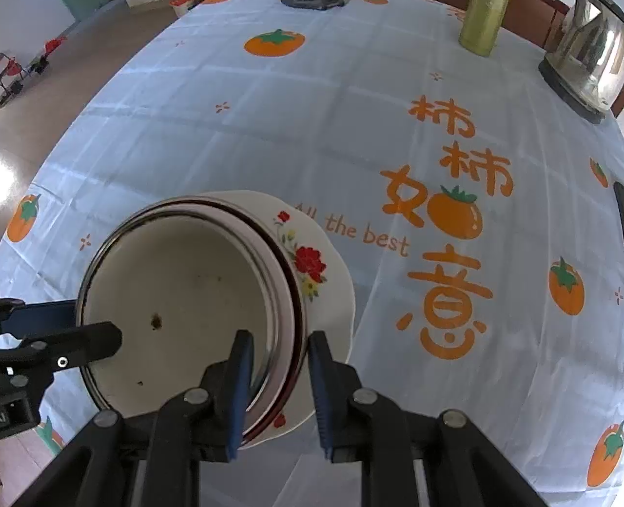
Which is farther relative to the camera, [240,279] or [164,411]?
[240,279]

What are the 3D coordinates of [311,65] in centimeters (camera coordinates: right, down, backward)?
(0.6, -24.2, -32.9)

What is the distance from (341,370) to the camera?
9.6cm

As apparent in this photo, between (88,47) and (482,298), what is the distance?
421.7 cm

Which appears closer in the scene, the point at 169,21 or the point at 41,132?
the point at 41,132

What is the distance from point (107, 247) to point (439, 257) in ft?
0.773

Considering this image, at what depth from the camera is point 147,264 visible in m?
0.147

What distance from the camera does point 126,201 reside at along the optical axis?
10.49 inches

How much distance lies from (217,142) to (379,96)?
189mm

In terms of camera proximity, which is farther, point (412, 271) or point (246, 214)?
point (412, 271)

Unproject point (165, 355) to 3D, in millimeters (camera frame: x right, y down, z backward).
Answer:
(-84, 59, -151)

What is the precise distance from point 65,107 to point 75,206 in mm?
2654

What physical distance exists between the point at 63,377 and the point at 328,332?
10.50 inches

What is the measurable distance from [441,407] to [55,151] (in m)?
0.581

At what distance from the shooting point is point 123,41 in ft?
6.630

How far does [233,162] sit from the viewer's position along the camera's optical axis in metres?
0.275

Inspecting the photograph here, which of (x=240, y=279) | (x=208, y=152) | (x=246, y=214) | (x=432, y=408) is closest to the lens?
(x=246, y=214)

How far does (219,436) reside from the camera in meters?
0.064

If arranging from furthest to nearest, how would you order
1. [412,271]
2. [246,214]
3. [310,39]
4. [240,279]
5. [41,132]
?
[41,132] > [310,39] > [412,271] > [240,279] > [246,214]

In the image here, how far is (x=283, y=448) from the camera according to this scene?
0.603 ft

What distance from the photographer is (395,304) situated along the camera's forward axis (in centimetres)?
22.0

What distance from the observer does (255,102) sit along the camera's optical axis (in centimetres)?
30.5

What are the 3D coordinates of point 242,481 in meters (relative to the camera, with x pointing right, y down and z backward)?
(-0.048, 0.173, -0.173)
